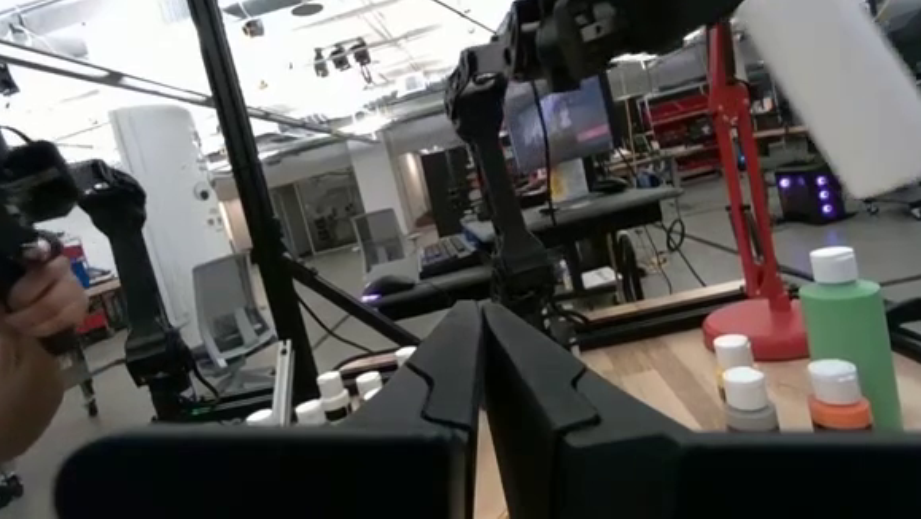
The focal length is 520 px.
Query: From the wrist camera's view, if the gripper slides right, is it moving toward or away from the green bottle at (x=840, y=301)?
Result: toward
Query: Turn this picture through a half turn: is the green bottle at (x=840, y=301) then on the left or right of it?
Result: left
